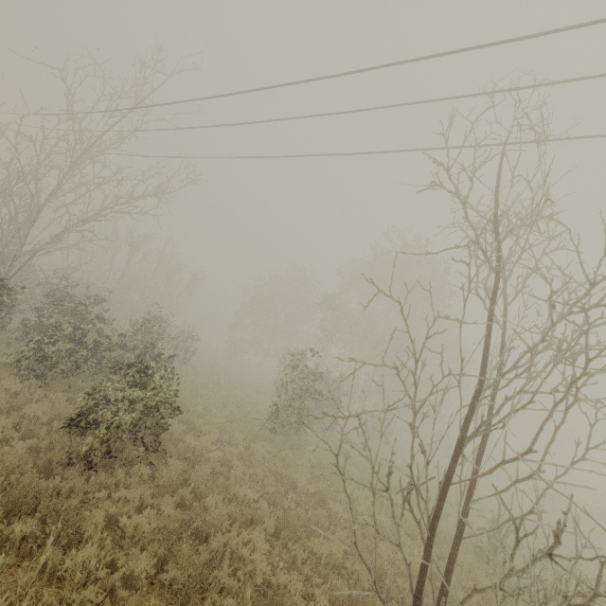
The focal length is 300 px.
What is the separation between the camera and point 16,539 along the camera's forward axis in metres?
4.31

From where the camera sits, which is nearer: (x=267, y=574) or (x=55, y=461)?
(x=267, y=574)

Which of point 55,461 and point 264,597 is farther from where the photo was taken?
point 55,461

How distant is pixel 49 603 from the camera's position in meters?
3.56

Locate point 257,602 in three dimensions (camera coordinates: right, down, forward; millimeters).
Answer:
(-728, 4752, 4805)

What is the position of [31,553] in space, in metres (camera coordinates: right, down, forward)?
(-3.94, 3.64, 4.41)

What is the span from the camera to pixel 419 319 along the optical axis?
29.4 metres

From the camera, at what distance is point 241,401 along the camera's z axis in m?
16.4

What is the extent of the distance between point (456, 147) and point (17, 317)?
23.2m

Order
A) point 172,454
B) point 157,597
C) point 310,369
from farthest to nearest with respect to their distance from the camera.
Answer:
point 310,369
point 172,454
point 157,597

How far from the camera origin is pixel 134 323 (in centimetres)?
1532

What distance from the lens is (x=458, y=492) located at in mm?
15469

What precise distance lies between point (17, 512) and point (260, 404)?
14686mm

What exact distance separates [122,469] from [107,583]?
308 centimetres

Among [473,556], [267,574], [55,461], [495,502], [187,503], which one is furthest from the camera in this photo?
[495,502]

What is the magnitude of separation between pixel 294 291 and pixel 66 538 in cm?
3461

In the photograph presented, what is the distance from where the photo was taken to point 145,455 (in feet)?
24.7

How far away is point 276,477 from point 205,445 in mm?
2401

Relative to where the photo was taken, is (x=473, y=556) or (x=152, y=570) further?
(x=473, y=556)

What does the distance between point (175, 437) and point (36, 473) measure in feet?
13.9

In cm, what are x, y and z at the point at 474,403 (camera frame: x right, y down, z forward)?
(273, 160, 481)

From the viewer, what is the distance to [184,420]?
11352 millimetres

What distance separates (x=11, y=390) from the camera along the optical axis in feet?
27.1
